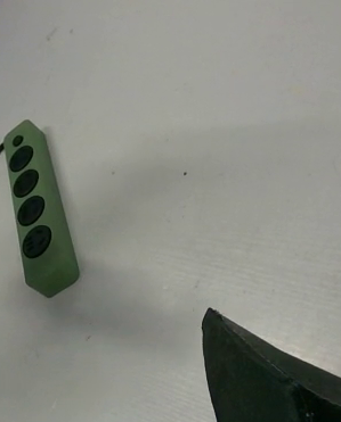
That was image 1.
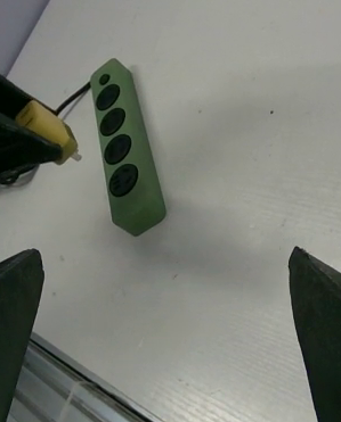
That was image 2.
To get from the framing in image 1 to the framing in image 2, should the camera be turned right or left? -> left
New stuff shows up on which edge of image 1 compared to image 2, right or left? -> right
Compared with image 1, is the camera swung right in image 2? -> no
